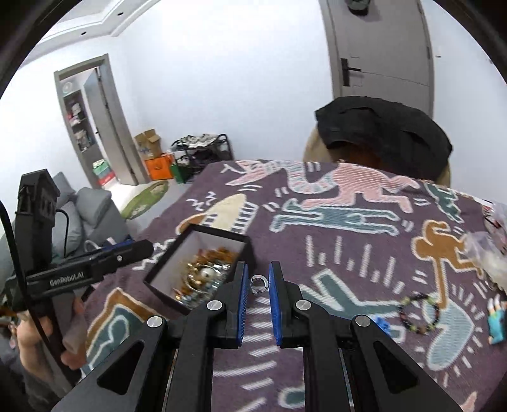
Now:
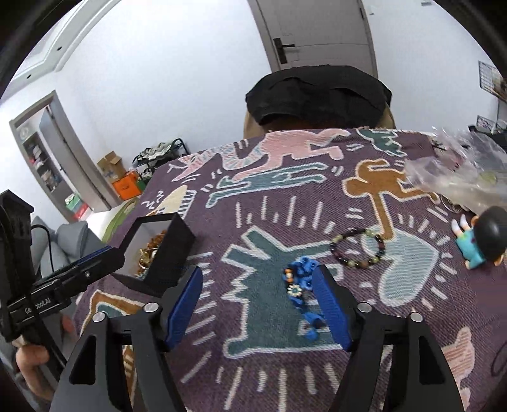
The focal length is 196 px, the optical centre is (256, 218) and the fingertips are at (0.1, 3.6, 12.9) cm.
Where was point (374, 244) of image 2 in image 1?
[432, 311]
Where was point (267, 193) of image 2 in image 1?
[341, 234]
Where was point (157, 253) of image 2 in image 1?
[215, 277]
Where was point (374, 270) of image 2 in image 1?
[428, 336]
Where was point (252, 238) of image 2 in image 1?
[325, 283]
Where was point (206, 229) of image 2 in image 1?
[271, 257]
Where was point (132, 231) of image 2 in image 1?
[182, 237]
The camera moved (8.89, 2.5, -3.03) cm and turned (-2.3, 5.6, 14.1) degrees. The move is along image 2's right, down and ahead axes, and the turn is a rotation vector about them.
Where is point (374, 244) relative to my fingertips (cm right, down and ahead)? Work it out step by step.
Match in image 1: (432, 311)
Lens distortion: too large to triangulate
Depth ≈ 21.1 cm
Right of the camera ≈ 14.7 cm
Down from the camera ≈ 3.3 cm
Offset = (right, down, depth) − fingertips = (14.7, 3.3, 21.1) − (0.1, 3.6, 12.9) = (14.6, -0.3, 8.2) cm
Would the fingertips close on that exact spot? no
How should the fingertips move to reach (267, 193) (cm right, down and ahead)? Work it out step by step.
Match in image 1: (341, 234)
Lens distortion: too large to triangulate
Depth ≈ 33.5 cm
Right of the camera = (x − centre x) × depth ÷ focal length = (267 − 256) × 33.5 ÷ 196 = 1.9 cm
Down from the camera = (y − centre y) × depth ÷ focal length = (193 − 218) × 33.5 ÷ 196 = -4.3 cm
Offset = (right, down, depth) − fingertips = (1.9, -4.3, 33.5) − (0.1, 3.6, 12.9) = (1.8, -7.9, 20.6) cm
Would the fingertips close on that exact spot? no
